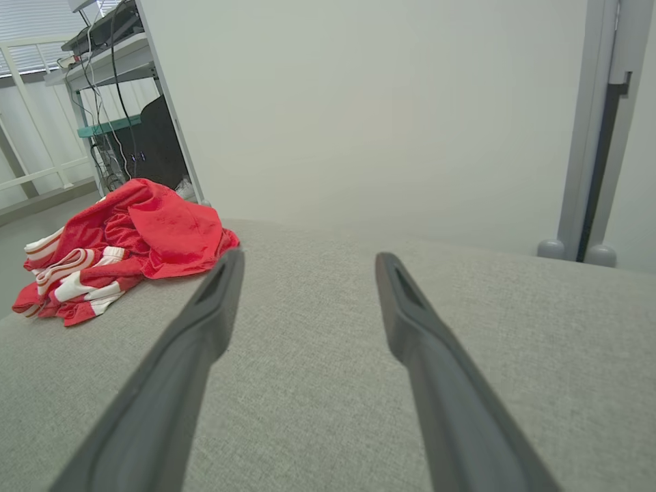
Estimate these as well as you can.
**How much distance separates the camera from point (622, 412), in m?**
0.18

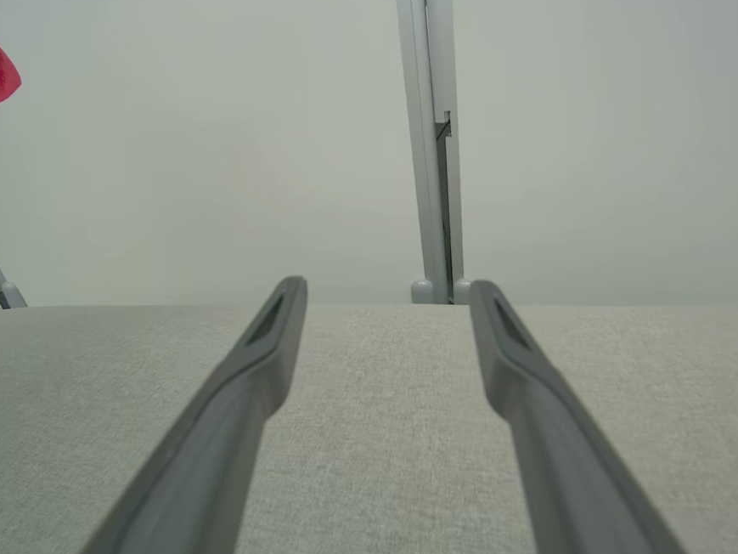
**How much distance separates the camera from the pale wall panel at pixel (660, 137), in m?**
0.48

